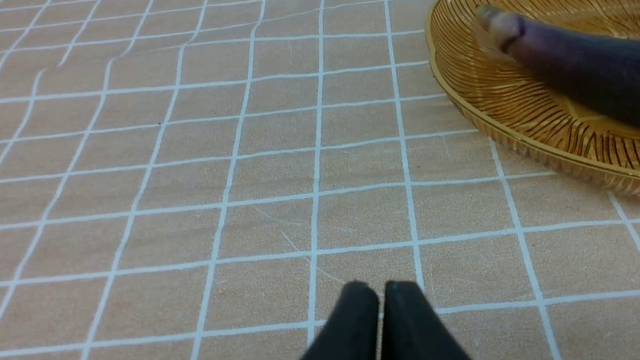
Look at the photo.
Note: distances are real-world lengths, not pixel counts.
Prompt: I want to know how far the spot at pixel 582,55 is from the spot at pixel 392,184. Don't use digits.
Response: Twelve centimetres

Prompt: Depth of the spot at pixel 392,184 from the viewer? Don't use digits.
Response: Thirty-one centimetres

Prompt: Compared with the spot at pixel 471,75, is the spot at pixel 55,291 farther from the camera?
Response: No

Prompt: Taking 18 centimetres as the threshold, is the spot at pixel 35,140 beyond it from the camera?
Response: Yes

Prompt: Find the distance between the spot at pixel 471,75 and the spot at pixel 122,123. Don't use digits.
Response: Twenty-two centimetres

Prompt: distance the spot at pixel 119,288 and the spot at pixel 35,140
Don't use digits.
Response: Fifteen centimetres

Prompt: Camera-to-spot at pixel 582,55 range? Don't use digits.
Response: Thirty-two centimetres

